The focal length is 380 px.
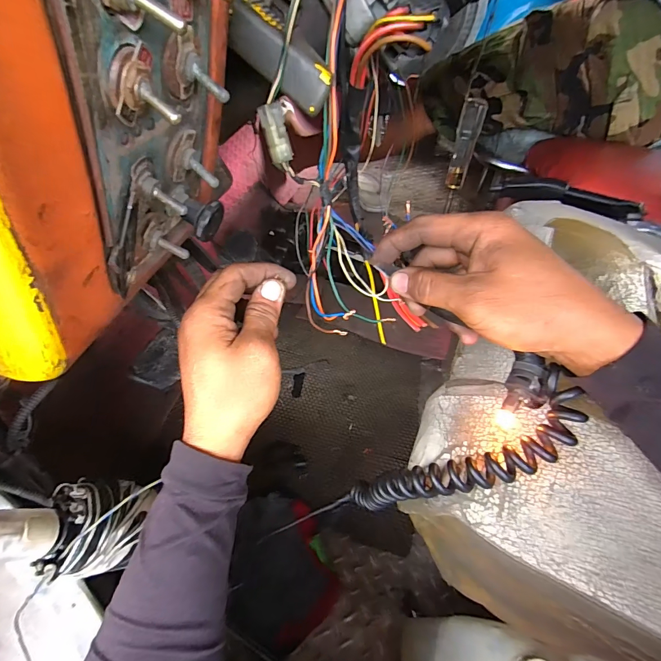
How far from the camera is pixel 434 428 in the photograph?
12.47 inches

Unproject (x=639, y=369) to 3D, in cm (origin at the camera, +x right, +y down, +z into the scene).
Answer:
(16.3, 2.0, 19.8)

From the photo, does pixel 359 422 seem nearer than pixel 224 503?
No

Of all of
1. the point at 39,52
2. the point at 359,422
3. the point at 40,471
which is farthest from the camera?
the point at 359,422

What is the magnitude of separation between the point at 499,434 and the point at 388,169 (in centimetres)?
136.3

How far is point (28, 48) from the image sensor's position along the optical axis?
10.8 cm

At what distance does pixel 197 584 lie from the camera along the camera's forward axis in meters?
0.223

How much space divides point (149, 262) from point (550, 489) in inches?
12.04

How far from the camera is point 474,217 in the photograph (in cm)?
23.6

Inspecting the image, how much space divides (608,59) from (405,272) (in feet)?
2.250

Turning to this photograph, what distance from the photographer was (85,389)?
60.2cm

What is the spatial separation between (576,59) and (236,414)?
81.8cm

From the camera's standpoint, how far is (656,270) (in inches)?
17.31

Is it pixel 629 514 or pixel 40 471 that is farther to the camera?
pixel 40 471

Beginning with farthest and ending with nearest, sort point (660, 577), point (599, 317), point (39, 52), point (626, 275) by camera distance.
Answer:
point (626, 275)
point (660, 577)
point (599, 317)
point (39, 52)

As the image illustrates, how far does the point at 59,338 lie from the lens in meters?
0.181

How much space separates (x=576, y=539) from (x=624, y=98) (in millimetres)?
739

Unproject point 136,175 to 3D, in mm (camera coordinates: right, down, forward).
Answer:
(-93, -74, 180)

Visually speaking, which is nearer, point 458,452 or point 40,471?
point 458,452

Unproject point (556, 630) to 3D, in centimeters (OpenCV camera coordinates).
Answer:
(14.6, 19.4, 24.3)

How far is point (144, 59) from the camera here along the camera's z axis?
14.8cm

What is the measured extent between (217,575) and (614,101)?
34.60 inches

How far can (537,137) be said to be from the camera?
779mm
